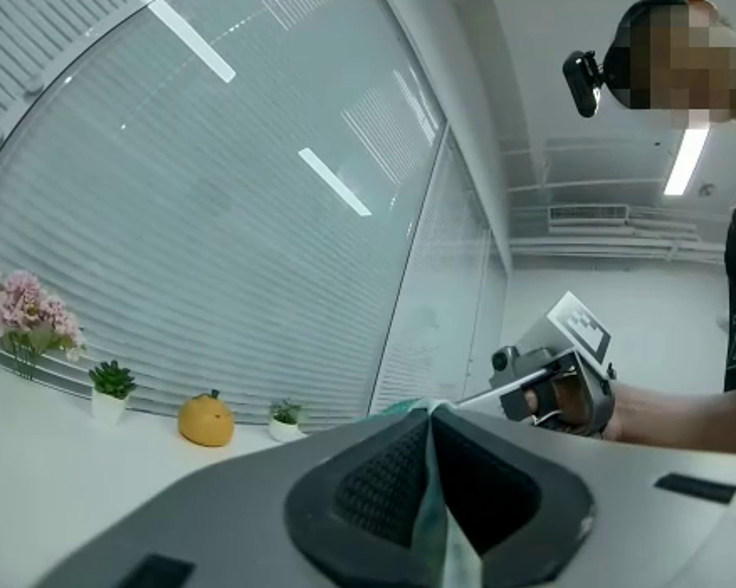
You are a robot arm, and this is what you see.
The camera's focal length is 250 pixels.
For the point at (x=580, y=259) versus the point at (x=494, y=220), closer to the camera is the point at (x=494, y=220).
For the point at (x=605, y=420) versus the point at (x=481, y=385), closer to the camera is the point at (x=605, y=420).
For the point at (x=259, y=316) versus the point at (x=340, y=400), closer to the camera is the point at (x=259, y=316).
